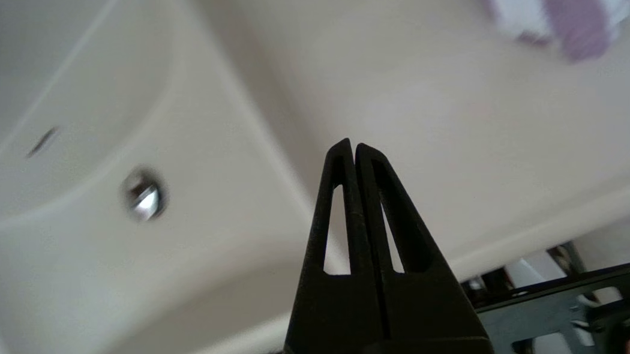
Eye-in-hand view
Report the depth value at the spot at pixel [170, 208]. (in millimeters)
around 536 millimetres

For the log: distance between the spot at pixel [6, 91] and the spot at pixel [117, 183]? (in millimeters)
around 181 millimetres

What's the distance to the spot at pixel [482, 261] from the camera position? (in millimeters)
around 304 millimetres

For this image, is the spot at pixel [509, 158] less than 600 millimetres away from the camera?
yes

